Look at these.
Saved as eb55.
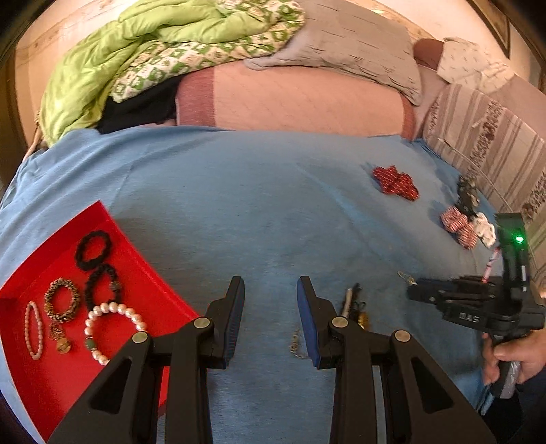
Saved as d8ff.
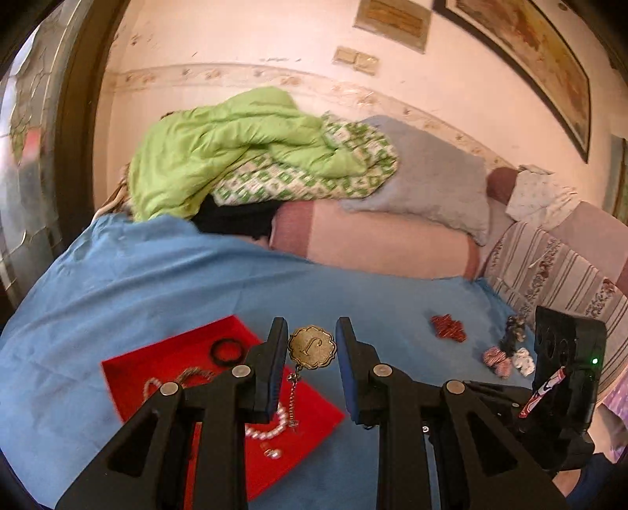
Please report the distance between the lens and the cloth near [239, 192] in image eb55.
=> Roughly 30.0cm.
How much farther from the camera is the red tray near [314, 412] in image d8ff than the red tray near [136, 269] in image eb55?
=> 10.2cm.
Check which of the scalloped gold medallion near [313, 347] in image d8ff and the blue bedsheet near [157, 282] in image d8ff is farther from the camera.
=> The blue bedsheet.
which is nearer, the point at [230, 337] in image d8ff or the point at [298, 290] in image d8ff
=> The point at [230, 337] in image d8ff.
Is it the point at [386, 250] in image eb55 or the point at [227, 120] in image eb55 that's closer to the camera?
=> The point at [386, 250] in image eb55.
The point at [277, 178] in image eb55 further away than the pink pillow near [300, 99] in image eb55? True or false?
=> False.
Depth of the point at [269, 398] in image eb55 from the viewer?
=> Roughly 12.8cm.
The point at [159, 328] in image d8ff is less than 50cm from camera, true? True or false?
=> True.
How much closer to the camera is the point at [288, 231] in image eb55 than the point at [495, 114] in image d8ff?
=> 53.6cm.
